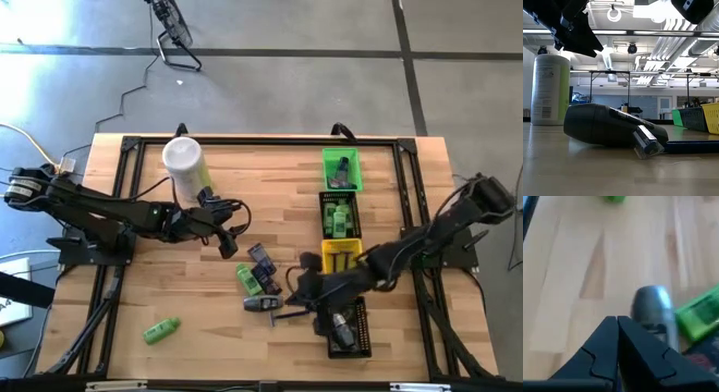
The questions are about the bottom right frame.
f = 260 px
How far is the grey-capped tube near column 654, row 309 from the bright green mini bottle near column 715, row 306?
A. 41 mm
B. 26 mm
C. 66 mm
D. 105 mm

C

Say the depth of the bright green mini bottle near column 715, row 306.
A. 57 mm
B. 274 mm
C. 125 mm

B

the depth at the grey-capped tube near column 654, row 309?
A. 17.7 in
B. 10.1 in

B

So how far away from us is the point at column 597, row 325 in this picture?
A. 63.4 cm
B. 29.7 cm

B

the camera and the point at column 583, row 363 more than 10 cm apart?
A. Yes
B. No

B

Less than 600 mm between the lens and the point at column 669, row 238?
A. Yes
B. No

A

